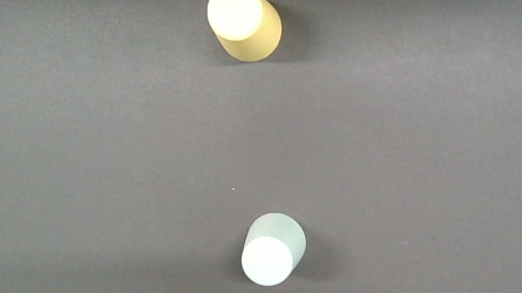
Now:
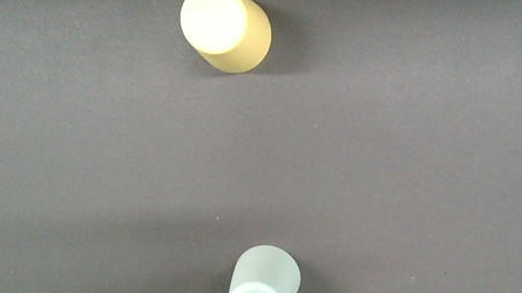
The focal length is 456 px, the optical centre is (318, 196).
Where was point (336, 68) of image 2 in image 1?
[337, 57]
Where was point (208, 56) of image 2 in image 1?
[228, 45]
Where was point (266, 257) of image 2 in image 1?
[276, 221]
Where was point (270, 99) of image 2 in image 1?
[280, 84]
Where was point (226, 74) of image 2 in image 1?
[243, 62]
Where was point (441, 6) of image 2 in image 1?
[427, 4]
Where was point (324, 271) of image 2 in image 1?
[327, 236]
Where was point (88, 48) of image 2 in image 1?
[124, 41]
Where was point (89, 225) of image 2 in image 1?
[120, 196]
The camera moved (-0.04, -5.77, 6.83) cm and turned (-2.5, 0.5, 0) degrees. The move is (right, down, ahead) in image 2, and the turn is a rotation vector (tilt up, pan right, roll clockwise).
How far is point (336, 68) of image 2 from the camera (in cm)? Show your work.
Same point in image 1: (337, 57)
Lens distortion: small
Corrected for the turn = (337, 57) rotated by (2.5, -0.5, 0) degrees = (333, 35)
Shift in y = 35 − 68 = -33 px
Pixels from centre = 35 − 196 = -161 px
Depth = (focal length × move down − pixels from centre × move ahead) ÷ shift = (456 × (-5.77) − (-161) × 6.83) ÷ (-33) = (-2631.12 − (-1099.63)) ÷ (-33) = -1531.49 ÷ (-33) = 46.4 cm
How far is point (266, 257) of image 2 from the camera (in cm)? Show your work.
Same point in image 1: (276, 221)
Lens distortion: small
Corrected for the turn = (276, 221) rotated by (2.5, -0.5, 0) degrees = (272, 201)
Shift in y = 201 − 257 = -56 px
Pixels from centre = 201 − 196 = 5 px
Depth = (focal length × move down − pixels from centre × move ahead) ÷ shift = (456 × (-5.77) − 5 × 6.83) ÷ (-56) = (-2631.12 − 34.15) ÷ (-56) = -2665.27 ÷ (-56) = 47.6 cm
